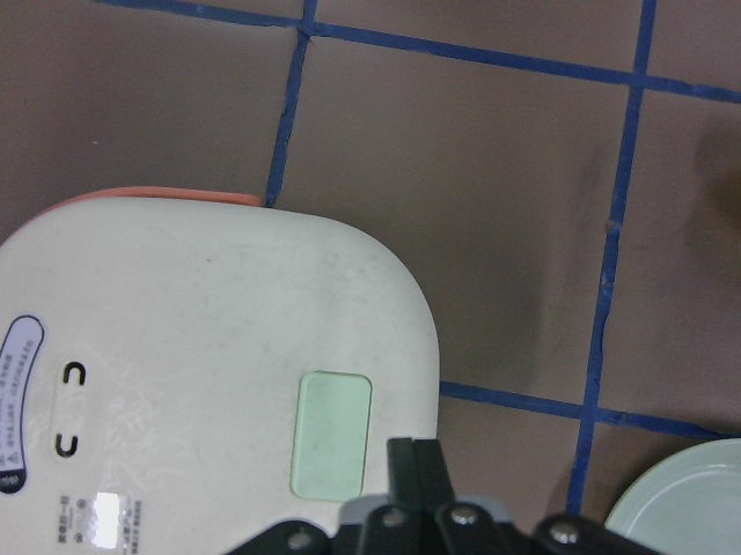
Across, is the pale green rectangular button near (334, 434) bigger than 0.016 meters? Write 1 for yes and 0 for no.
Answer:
1
